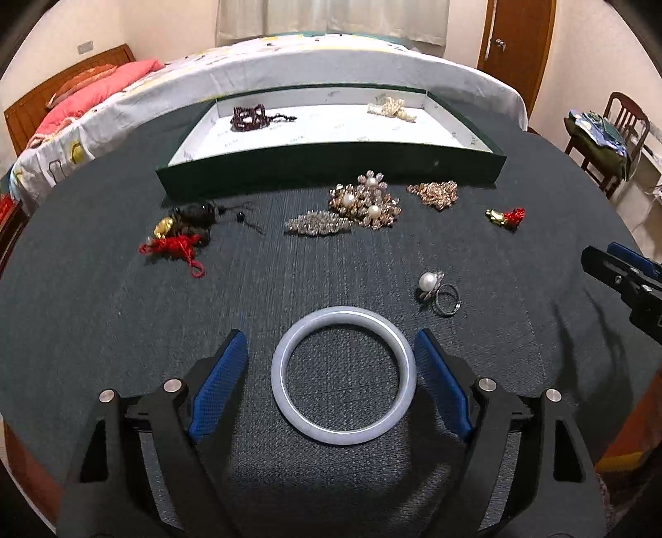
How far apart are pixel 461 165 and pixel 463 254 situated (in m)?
0.098

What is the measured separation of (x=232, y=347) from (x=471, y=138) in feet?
1.037

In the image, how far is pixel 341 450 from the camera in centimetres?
9.5

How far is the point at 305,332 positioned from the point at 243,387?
43mm

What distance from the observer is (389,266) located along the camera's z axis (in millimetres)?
156

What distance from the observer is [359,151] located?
0.186 meters

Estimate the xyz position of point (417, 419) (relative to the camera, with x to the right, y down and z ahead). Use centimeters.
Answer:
(4.2, 7.3, 10.2)

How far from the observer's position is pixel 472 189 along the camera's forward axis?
210 mm

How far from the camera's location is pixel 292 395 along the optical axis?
110mm

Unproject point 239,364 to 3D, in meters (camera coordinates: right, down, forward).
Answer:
(-0.041, 0.043, 0.103)

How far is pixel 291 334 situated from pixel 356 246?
73 mm

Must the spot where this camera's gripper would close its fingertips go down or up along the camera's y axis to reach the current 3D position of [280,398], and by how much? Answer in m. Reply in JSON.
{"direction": "down", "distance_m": 0.025}

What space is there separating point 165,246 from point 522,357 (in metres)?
0.247

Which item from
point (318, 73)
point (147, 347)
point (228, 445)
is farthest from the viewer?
point (318, 73)

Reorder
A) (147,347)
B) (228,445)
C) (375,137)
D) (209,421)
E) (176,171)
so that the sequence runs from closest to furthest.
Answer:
(209,421), (228,445), (147,347), (176,171), (375,137)

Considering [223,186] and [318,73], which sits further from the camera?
[318,73]

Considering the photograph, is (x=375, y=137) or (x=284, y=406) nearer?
(x=284, y=406)

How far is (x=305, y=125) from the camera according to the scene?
0.277m

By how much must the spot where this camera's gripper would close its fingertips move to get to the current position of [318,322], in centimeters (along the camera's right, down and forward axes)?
(-0.6, -0.7, -0.3)

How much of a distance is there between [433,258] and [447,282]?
0.063ft

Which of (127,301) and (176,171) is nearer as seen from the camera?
(127,301)

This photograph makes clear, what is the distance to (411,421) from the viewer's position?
0.334 ft

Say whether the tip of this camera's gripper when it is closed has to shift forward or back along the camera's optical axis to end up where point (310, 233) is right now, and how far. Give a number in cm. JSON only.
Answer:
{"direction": "forward", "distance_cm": 3.8}

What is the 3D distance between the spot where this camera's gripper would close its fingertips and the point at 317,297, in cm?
2.3

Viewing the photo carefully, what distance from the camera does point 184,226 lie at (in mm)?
163

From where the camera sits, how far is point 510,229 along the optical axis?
180 mm

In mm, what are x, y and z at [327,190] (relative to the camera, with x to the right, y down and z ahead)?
(-3, -62, 199)
